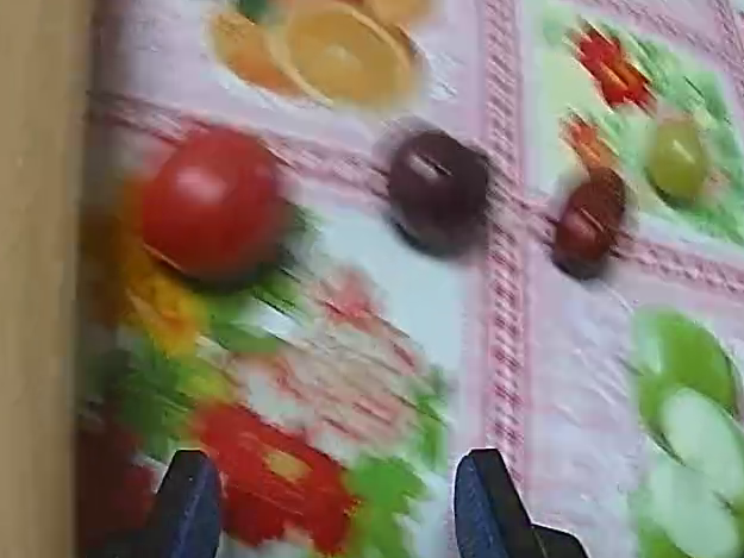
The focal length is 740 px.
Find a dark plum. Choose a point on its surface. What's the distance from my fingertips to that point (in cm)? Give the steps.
Where the fingertips would meet: at (336, 474), depth ≈ 13.1 cm
Dark plum: at (438, 186), depth ≈ 16.3 cm
Forward = object depth - fingertip depth = 16.3 - 13.1 = 3.2 cm
Right of the fingertips ≈ 2.3 cm
Down from the fingertips ≈ -5.6 cm
Distance = √(forward² + right² + down²) = √(3.2² + 2.3² + (-5.6)²) = 6.8 cm
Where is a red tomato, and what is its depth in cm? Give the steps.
Pixel: (208, 204)
Edge pixels: (175, 273), (263, 143)
Apparent size = √((263 - 175)² + (273 - 143)²) = 157 px
Actual size ≈ 3.2 cm
Depth = focal length × actual size / apparent size = 740 × 3.2 / 157 = 15.1 cm
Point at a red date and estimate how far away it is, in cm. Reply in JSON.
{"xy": [589, 219], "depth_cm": 17.8}
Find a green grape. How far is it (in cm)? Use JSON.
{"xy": [676, 156], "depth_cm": 20.3}
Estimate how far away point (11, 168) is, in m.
0.149
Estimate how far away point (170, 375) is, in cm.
14.4
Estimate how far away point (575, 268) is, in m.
0.187
